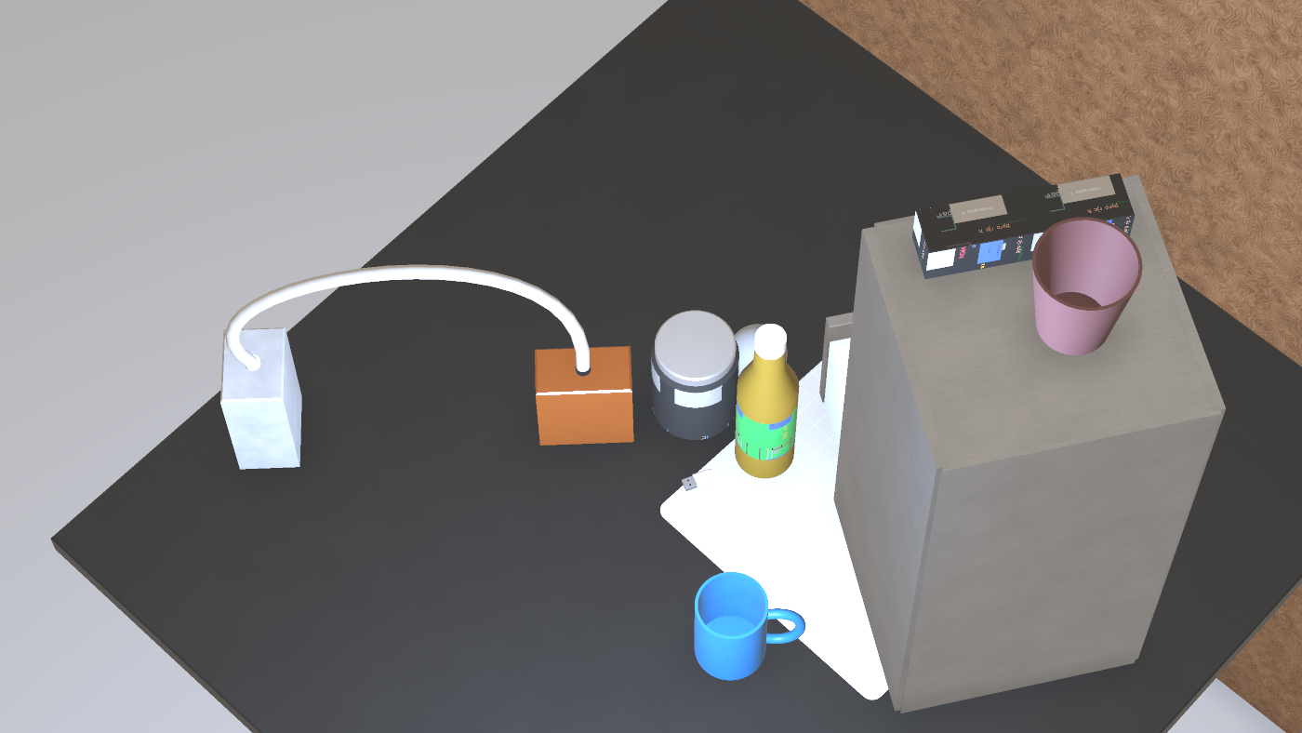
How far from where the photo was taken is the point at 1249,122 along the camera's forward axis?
2758 mm

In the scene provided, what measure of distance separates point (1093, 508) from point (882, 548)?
26.3cm

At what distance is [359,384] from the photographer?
2.882 metres

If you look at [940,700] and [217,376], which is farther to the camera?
[217,376]

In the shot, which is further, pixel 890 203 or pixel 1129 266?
pixel 890 203

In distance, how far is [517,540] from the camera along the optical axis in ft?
9.162

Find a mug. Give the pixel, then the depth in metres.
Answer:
(737,625), 2.741 metres

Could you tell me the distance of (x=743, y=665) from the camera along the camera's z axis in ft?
8.828

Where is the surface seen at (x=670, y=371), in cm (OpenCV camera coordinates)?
(2.0, 0.5, 274.4)

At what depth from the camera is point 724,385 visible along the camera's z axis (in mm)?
2763

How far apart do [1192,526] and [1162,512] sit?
0.381 metres

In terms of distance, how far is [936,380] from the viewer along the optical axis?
7.547ft

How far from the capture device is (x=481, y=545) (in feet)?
9.155

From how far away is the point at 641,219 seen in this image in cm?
297.8

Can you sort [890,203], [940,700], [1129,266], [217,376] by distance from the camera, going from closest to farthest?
[1129,266], [940,700], [890,203], [217,376]

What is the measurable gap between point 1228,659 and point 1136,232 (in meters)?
0.557

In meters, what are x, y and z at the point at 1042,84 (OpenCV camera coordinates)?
(0.415, -0.299, 2.982)

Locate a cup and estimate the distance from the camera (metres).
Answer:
(1082, 282), 2.325 metres

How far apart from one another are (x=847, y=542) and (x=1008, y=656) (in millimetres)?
224
